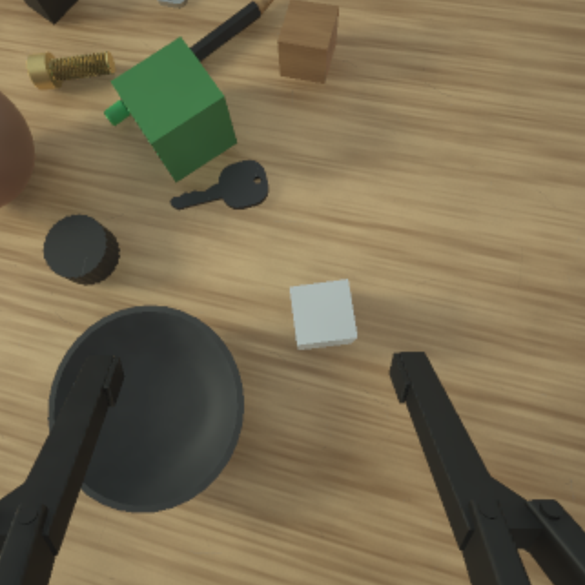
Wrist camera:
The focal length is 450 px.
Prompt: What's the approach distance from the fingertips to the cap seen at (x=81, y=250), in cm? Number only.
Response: 8.2

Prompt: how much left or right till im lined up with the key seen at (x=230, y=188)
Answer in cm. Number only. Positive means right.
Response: -1.3

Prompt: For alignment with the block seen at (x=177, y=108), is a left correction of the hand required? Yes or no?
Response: Yes

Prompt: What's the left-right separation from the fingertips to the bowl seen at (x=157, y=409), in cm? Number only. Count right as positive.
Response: -4.8

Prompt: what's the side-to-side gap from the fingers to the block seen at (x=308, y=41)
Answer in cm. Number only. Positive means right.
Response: 2.7

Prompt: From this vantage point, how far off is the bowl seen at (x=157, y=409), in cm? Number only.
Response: 21.8

